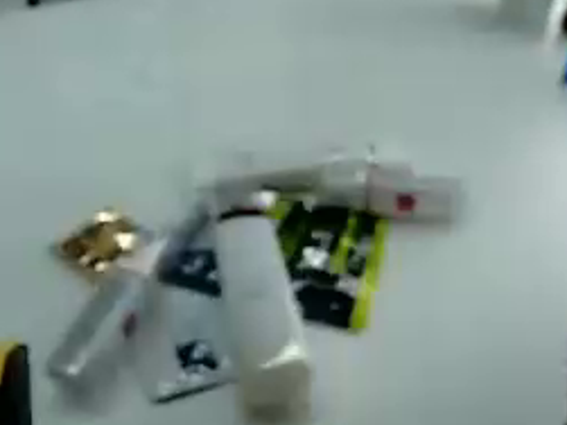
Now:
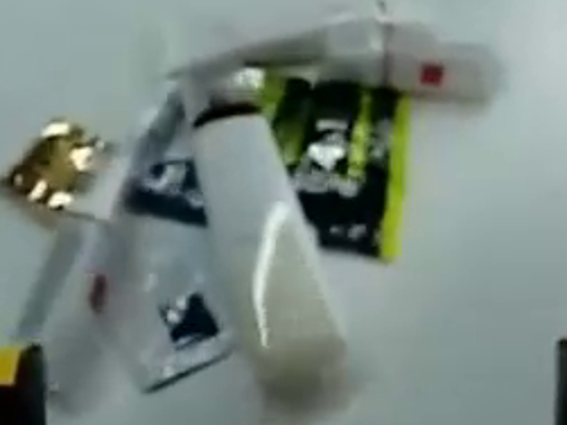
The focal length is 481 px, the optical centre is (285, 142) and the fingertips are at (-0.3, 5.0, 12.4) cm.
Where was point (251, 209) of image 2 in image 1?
[253, 277]
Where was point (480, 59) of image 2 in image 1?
[451, 190]
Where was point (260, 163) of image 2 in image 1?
[265, 250]
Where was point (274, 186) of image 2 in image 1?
[273, 265]
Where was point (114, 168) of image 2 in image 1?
[151, 246]
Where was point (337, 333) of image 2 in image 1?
[307, 361]
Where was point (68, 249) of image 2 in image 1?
[109, 297]
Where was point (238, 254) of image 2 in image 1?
[239, 307]
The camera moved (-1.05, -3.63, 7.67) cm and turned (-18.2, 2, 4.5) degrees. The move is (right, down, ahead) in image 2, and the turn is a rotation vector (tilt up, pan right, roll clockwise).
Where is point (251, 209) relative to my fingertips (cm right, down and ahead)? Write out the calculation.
In image 1: (253, 277)
Lens distortion: small
Corrected for the turn = (253, 277) rotated by (18.2, -2, -4.5) degrees = (242, 124)
Shift in y = 124 - 209 = -85 px
Pixels from centre = 124 - 142 = -18 px
Depth = (focal length × move down - pixels from centre × move ahead) / shift = (481 × (-3.63) - (-18) × 7.67) / (-85) = (-1746.03 - (-138.06)) / (-85) = -1607.97 / (-85) = 18.9 cm
Right of the camera = (x - centre x) × depth / focal length = (251 - 285) × 18.9 / 481 = -1.3 cm
Down from the camera = (y - centre y) × depth / focal length = (209 - 142) × 18.9 / 481 = 2.6 cm
Offset = (right, down, depth) - fingertips = (-1.3, 2.6, 18.9) - (-0.3, 5.0, 12.4) = (-1.0, -2.4, 6.5) cm
Between the fingers? no
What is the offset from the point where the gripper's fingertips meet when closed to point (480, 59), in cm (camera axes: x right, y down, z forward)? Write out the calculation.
In image 1: (451, 190)
Lens distortion: too large to triangulate
Depth ≈ 28.6 cm
Right of the camera ≈ 12.4 cm
Down from the camera ≈ -5.3 cm
Offset = (right, down, depth) - fingertips = (12.4, -5.3, 28.6) - (-0.3, 5.0, 12.4) = (12.7, -10.3, 16.2) cm
Between the fingers? no
